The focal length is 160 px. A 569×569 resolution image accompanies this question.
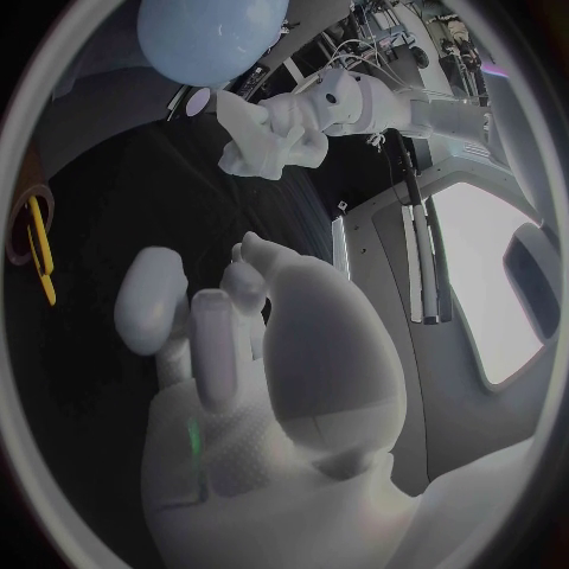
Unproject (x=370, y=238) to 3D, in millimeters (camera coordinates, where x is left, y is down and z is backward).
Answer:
(-1219, -491, -1924)

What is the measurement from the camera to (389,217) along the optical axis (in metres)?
1.881

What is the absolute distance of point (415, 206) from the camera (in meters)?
0.445

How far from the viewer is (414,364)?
0.884 m

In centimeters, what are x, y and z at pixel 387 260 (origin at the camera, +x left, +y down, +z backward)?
(-121.1, -21.8, -156.6)

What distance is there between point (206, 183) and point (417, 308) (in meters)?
0.933

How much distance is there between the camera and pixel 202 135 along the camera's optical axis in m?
0.680

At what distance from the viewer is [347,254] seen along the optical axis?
2.050 m

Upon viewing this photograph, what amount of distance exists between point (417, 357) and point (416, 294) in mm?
902

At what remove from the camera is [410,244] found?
433mm

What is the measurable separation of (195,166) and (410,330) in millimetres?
1712

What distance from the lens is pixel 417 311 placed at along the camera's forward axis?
36.6 centimetres

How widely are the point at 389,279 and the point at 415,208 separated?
3.858 ft

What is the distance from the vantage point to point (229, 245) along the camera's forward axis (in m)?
0.697

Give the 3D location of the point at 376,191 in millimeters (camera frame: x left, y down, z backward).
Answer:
(-1679, -1299, -2314)

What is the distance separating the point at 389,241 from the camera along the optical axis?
5.501ft

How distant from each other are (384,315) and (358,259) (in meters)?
0.787
